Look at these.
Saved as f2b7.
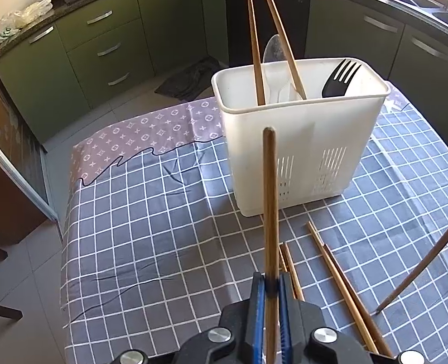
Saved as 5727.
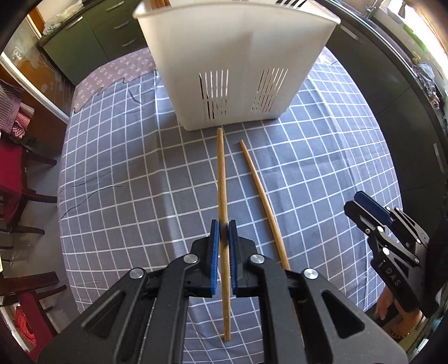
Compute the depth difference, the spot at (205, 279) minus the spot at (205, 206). roughly -11.8 cm
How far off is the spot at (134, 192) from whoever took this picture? roughly 19.0 cm
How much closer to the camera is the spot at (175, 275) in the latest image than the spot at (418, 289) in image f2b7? 16.7 cm
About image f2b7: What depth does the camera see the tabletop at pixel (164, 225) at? roughly 32.7 cm
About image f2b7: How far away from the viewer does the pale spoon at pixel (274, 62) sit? roughly 22.8 cm
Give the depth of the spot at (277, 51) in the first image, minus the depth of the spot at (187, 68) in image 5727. 11.9 cm
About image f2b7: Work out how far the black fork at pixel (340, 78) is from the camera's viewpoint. roughly 24.5 cm
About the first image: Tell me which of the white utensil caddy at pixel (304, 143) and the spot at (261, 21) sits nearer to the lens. the white utensil caddy at pixel (304, 143)
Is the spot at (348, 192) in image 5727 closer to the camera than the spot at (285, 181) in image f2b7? yes
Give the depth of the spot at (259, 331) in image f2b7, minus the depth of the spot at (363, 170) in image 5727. -12.3 cm
